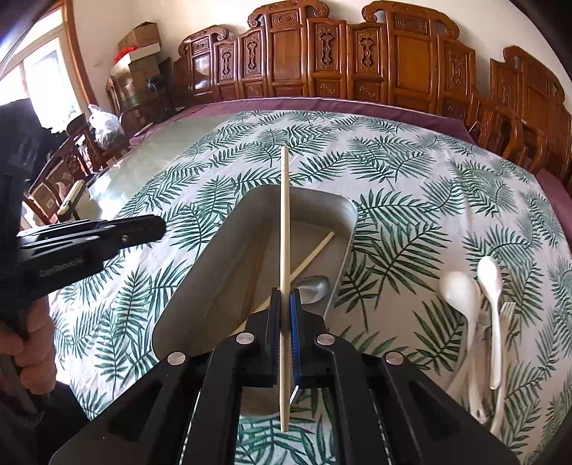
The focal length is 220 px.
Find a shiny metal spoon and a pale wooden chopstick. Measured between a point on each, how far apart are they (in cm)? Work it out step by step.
Shiny metal spoon: pixel (314, 288), depth ≈ 21.0 cm
Pale wooden chopstick: pixel (314, 251), depth ≈ 23.7 cm
Offset in the image plane ≈ 3.5 cm
Depth offset = 23.7 - 21.0 = 2.7 cm
Total distance = √(offset in the image plane² + depth offset²) = √(3.5² + 2.7²) = 4.4 cm
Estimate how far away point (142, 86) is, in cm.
115.2
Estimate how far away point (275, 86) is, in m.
1.097
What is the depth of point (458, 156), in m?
0.345
